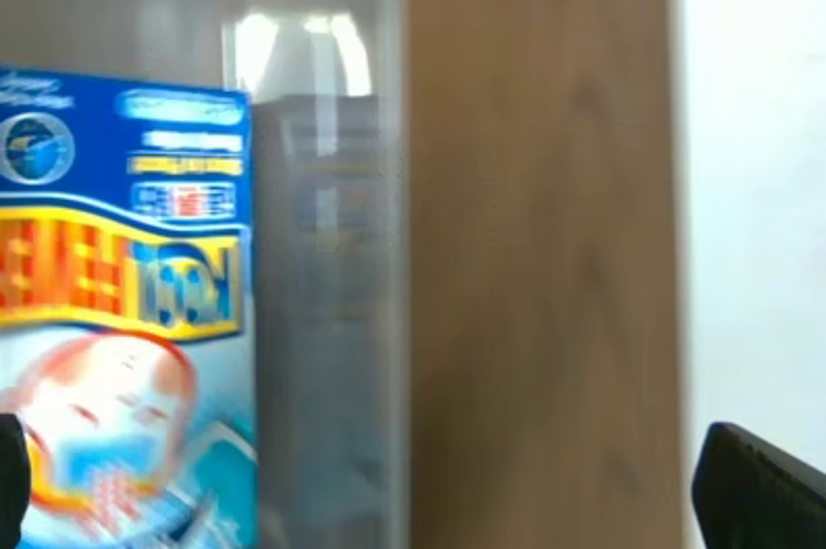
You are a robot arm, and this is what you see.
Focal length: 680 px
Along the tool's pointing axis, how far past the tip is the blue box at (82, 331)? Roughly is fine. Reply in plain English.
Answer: It's 10 centimeters.
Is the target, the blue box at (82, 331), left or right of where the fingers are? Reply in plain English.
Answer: The blue box at (82, 331)? left.
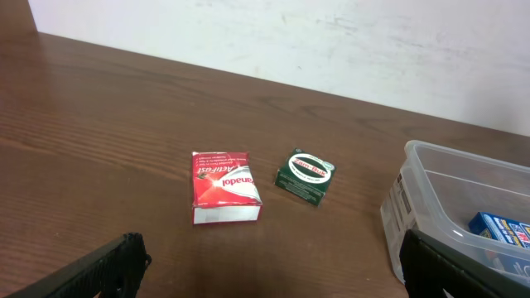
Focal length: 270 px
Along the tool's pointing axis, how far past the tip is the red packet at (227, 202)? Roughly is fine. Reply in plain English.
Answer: It's 15 centimeters.
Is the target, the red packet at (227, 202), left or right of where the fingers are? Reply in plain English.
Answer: The red packet at (227, 202)? left.
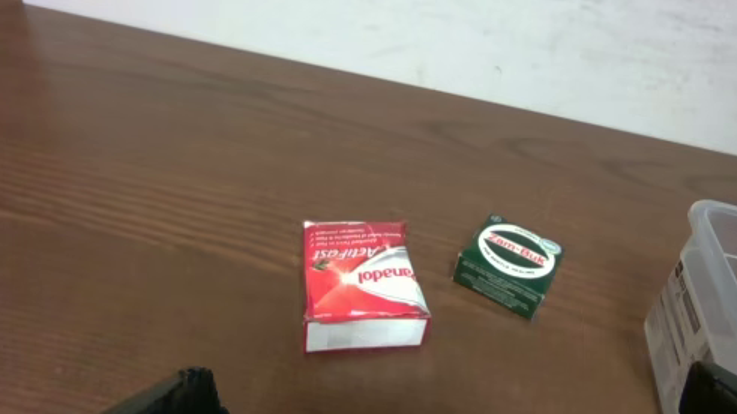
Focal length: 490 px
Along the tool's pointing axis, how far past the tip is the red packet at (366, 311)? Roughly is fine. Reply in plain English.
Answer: It's 15 centimeters.
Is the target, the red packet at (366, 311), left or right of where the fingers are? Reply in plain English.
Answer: The red packet at (366, 311)? left.
